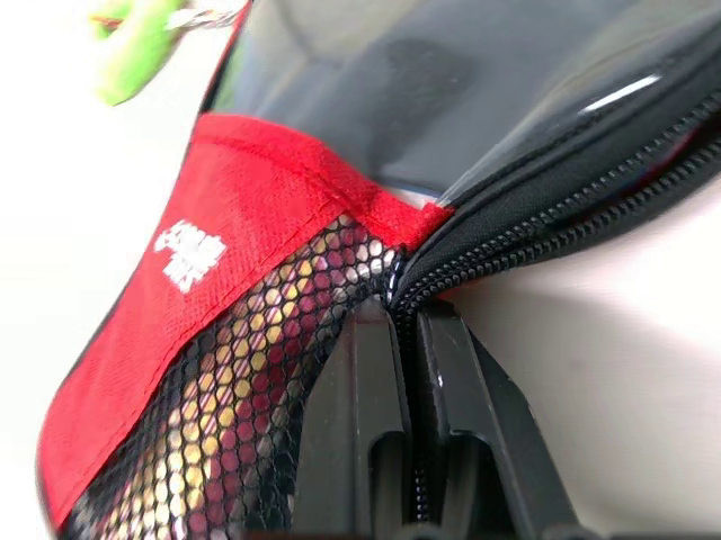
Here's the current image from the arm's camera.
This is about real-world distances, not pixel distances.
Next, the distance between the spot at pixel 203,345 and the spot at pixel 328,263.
0.037 m
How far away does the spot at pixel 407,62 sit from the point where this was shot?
0.115 m
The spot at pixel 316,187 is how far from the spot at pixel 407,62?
0.044 m
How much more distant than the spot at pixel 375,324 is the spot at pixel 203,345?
0.026 m
